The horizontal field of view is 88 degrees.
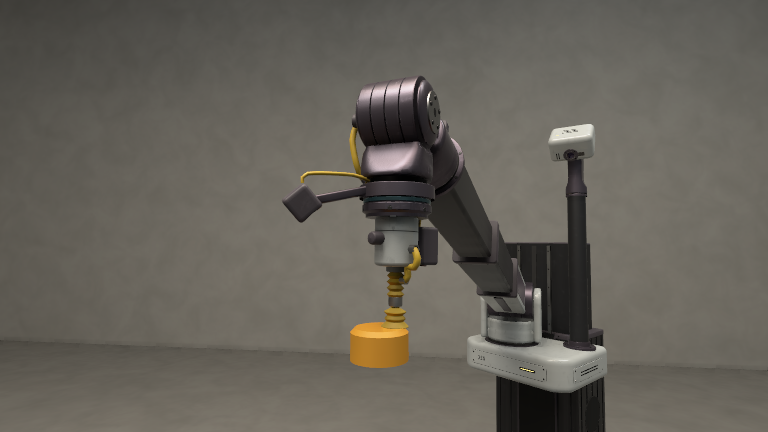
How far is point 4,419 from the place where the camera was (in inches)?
103.96

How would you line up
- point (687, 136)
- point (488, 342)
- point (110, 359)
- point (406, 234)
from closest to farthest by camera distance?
point (406, 234) → point (488, 342) → point (110, 359) → point (687, 136)

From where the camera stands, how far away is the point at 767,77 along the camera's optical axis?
427.4cm

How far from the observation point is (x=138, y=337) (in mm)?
4586

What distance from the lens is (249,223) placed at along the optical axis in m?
4.591

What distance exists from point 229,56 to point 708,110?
17.856 feet

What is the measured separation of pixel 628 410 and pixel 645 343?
149.8cm

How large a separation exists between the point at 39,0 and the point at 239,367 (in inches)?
207.61

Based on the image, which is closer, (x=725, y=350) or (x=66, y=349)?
(x=725, y=350)

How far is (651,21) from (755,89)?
130.8 cm

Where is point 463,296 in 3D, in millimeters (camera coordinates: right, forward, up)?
(869, 4340, -880)

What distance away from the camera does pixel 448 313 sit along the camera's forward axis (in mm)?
4338

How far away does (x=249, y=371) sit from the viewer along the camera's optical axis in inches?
146.75

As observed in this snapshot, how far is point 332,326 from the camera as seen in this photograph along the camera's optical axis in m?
4.424

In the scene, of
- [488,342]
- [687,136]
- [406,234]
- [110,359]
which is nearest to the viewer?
[406,234]

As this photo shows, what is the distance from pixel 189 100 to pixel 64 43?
6.007 feet

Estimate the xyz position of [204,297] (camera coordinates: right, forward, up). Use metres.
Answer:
(-2.063, 4.563, -0.937)

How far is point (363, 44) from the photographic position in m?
4.654

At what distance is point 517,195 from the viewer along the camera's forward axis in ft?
14.372

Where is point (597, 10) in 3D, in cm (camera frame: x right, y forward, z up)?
(240.5, 447.2, 231.5)

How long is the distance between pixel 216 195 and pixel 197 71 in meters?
1.536

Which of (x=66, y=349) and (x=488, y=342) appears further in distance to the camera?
(x=66, y=349)

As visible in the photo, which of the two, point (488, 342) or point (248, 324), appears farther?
point (248, 324)
